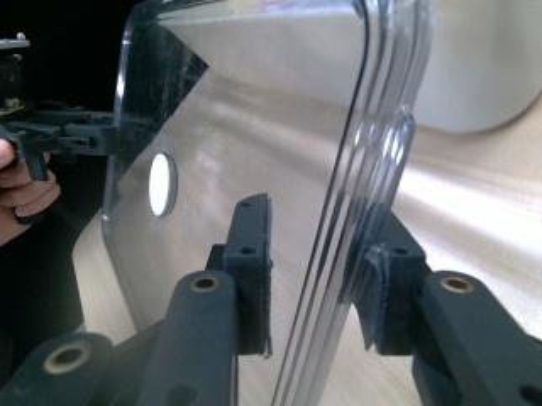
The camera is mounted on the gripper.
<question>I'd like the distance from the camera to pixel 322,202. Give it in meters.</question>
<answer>0.194</answer>
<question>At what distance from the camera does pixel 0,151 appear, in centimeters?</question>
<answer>27.7</answer>
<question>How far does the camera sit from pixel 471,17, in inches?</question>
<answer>4.3</answer>
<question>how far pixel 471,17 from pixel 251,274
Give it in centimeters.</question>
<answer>10.2</answer>
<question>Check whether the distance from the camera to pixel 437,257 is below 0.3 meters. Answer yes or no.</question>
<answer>Yes</answer>
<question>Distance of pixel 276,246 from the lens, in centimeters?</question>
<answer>19.9</answer>
